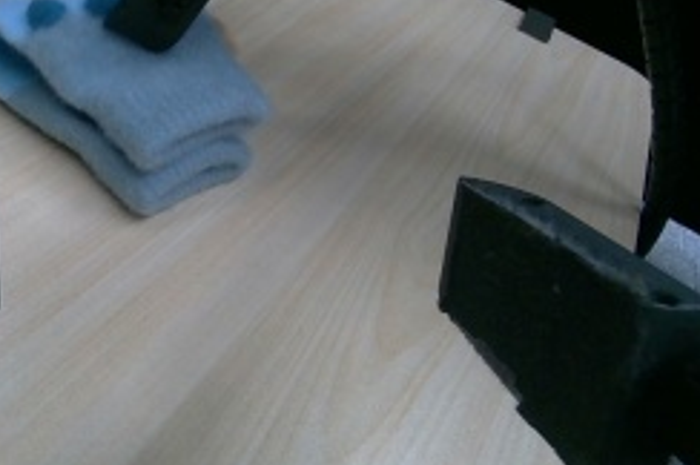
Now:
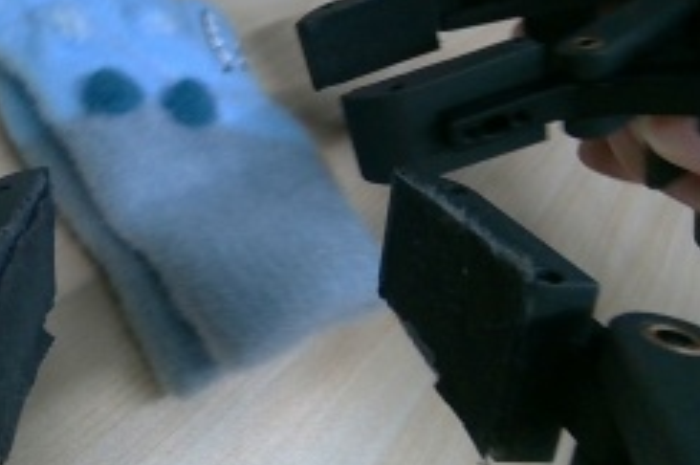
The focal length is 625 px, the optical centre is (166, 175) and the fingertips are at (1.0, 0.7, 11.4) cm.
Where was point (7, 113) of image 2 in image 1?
out of view
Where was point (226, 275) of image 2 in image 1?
[134, 113]
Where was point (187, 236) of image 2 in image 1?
[107, 92]
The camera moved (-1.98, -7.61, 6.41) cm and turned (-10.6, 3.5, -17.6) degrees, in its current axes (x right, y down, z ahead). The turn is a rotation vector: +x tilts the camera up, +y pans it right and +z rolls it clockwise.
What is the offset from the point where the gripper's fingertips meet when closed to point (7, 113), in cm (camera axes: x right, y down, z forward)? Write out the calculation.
Match in image 1: out of view, so can't triangulate
Depth by eye ≈ 14.2 cm
Right of the camera = (x - centre x) * depth / focal length = (7 - 166) * 14.2 / 625 = -3.6 cm
Down from the camera = (y - centre y) * depth / focal length = (113 - 175) * 14.2 / 625 = -1.4 cm
From the fingertips = (right, down, depth) - fingertips = (-3.6, -1.4, 14.2) - (1.0, 0.7, 11.4) = (-4.6, -2.1, 2.8) cm
Is that point where the fingertips would close? no
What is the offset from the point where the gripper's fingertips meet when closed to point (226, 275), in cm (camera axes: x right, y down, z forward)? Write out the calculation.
Match in image 1: (134, 113)
Lens distortion: small
Without the rotation = (134, 113) rotated by (10.6, -3.5, 17.6) degrees = (133, -19)
Disparity in y = -19 - 275 = -294 px
Pixels from centre = -19 - 175 = -194 px
Depth = (focal length * move down - pixels from centre * move ahead) / disparity = (625 * (-7.61) - (-194) * 6.41) / (-294) = (-4756.25 - (-1243.54)) / (-294) = -3512.71 / (-294) = 11.9 cm
Right of the camera = (x - centre x) * depth / focal length = (226 - 166) * 11.9 / 625 = 1.1 cm
Down from the camera = (y - centre y) * depth / focal length = (275 - 175) * 11.9 / 625 = 1.9 cm
From the fingertips = (right, down, depth) - fingertips = (1.1, 1.9, 11.9) - (1.0, 0.7, 11.4) = (0.1, 1.2, 0.5) cm
Is that point where the fingertips would close? maybe
